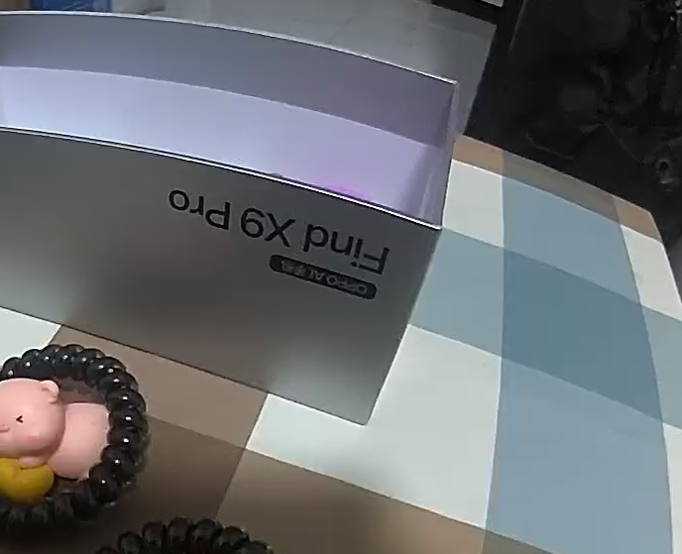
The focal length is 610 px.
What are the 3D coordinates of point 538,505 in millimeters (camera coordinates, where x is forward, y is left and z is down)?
(149, -55, 56)

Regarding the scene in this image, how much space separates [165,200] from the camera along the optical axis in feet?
0.416

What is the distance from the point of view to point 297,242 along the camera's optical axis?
12.7cm

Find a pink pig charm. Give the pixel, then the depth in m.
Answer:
(43,435), 0.113 m

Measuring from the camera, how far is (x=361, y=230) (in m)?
0.122

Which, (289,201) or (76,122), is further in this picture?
(76,122)

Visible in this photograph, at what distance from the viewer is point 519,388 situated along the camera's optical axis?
7.07 inches

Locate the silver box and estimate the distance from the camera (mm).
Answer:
[150,227], 132 mm

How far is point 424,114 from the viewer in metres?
0.200

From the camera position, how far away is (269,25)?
5.475 ft

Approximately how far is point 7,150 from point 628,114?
40.7 centimetres

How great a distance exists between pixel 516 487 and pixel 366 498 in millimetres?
43

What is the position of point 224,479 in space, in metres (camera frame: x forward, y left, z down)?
(0.135, 0.027, 0.047)

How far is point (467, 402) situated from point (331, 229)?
75mm

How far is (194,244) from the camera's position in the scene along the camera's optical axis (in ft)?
0.434

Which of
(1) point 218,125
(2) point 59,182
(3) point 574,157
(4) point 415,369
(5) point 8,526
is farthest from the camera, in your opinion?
(3) point 574,157

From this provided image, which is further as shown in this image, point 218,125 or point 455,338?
point 218,125

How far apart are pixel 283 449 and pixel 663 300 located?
187 millimetres

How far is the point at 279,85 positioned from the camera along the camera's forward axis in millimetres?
205
